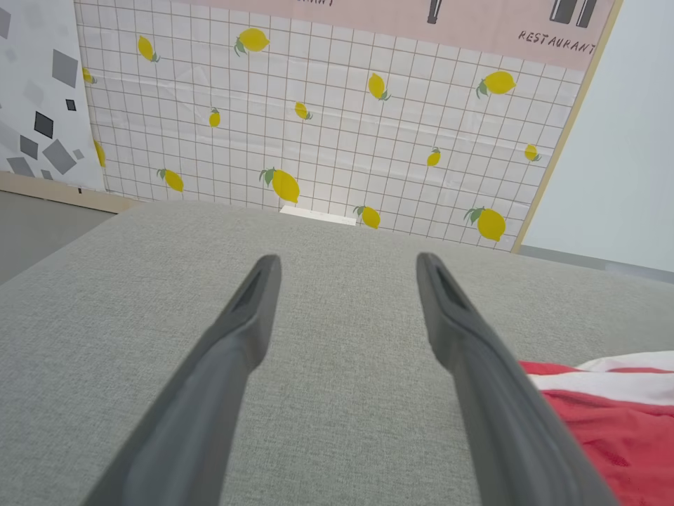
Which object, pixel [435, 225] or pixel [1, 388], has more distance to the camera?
pixel [435, 225]
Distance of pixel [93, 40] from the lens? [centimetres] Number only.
80.5
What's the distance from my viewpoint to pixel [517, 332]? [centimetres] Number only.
30.6
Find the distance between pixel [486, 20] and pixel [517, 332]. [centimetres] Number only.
71.7
